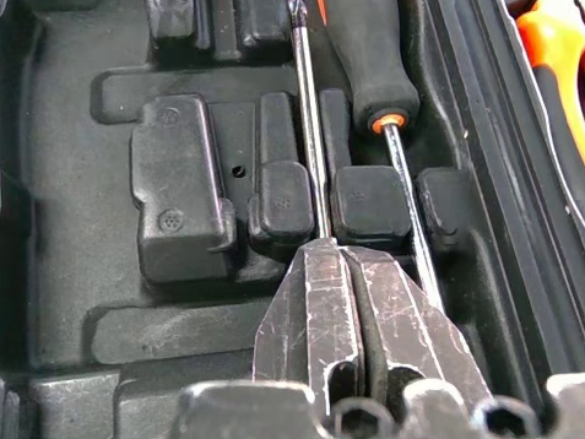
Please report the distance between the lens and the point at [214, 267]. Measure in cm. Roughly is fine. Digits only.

11

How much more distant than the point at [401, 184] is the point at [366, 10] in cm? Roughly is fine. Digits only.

2

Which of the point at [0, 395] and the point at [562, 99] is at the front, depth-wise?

point at [0, 395]

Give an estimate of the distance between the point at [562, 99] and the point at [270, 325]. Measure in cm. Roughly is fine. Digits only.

11

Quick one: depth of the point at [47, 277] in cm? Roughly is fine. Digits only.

13

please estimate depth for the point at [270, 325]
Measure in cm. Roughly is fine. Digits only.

7

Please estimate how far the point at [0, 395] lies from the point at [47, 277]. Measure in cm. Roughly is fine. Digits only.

4

